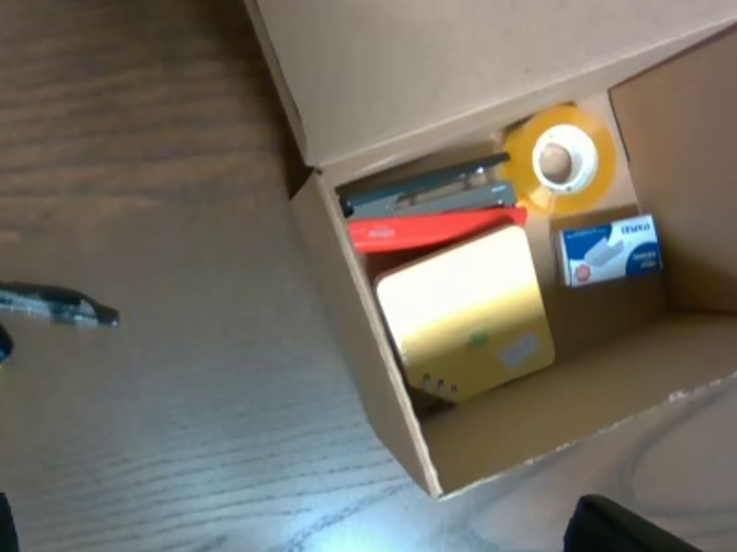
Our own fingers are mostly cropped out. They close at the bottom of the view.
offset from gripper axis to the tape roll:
right 15cm, then up 1cm
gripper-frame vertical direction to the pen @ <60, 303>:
down
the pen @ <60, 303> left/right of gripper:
left
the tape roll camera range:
31cm
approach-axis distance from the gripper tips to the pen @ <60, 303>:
20cm
